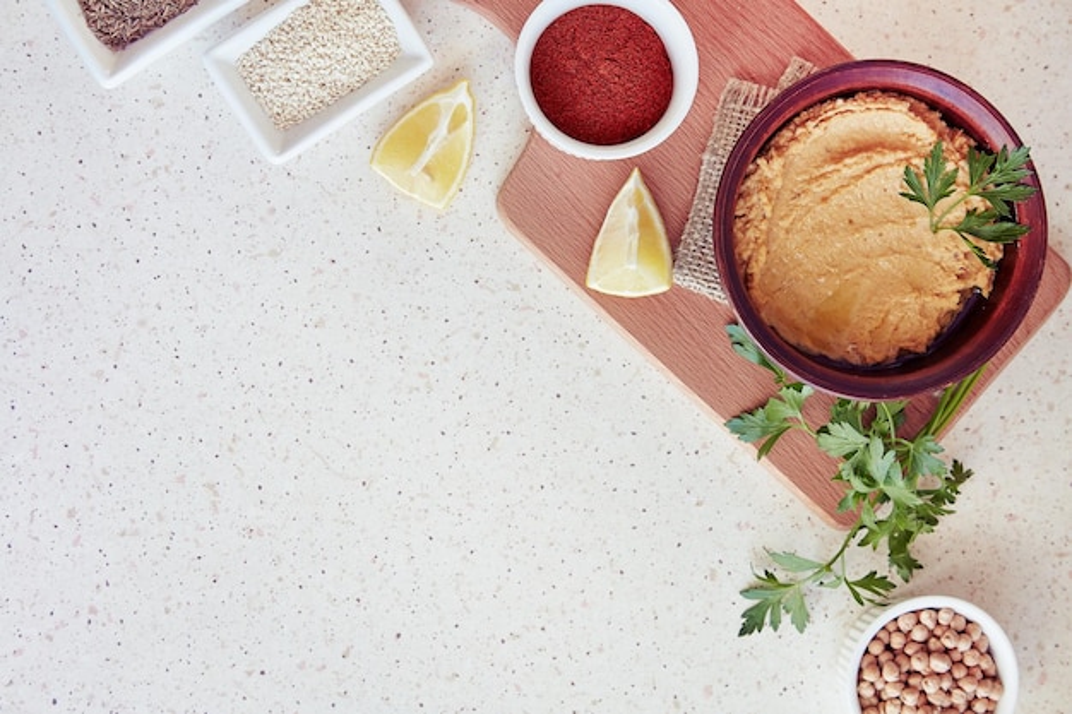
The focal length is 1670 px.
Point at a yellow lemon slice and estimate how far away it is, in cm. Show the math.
Location: (430, 146)
Edge pixels: (403, 192), (468, 81)
Span in the image = √((468 - 403)² + (192 - 81)²) = 129 px
Actual span ≈ 6.6 cm
Distance from the camera = focal length × actual span / span in the image = 1670 × 6.6 / 129 = 85.4 cm
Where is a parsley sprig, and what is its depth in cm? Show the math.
Location: (870, 483)
Edge pixels: (802, 630), (877, 404)
Span in the image = √((877 - 802)² + (630 - 404)²) = 238 px
Actual span ≈ 11.7 cm
Distance from the camera = focal length × actual span / span in the image = 1670 × 11.7 / 238 = 82.1 cm
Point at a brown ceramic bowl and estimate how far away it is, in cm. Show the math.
Location: (975, 321)
Edge pixels: (838, 67), (937, 386)
Span in the image = √((937 - 838)² + (386 - 67)²) = 334 px
Actual span ≈ 15.0 cm
Distance from the camera = focal length × actual span / span in the image = 1670 × 15.0 / 334 = 75.0 cm
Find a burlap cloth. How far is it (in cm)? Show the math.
Location: (711, 173)
Edge pixels: (684, 286), (795, 57)
Span in the image = √((795 - 684)² + (286 - 57)²) = 254 px
Actual span ≈ 12.6 cm
Distance from the camera = focal length × actual span / span in the image = 1670 × 12.6 / 254 = 82.8 cm
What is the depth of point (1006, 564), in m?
0.89
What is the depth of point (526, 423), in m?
0.89
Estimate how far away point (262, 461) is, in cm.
89.0
